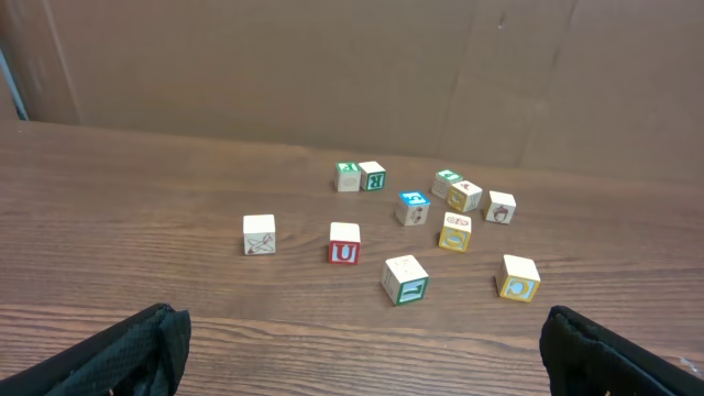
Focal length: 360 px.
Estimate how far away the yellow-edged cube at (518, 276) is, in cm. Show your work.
Real size ≈ 4.0 cm
Opposite edges: (514, 299), (523, 258)
Apparent size = √((523 - 514)² + (299 - 258)²) = 42 px
Depth = focal length · real size / apparent size = 360 · 4.0 / 42 = 34.3 cm
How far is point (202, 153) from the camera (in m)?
0.547
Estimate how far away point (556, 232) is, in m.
0.454
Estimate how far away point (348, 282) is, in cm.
33.9
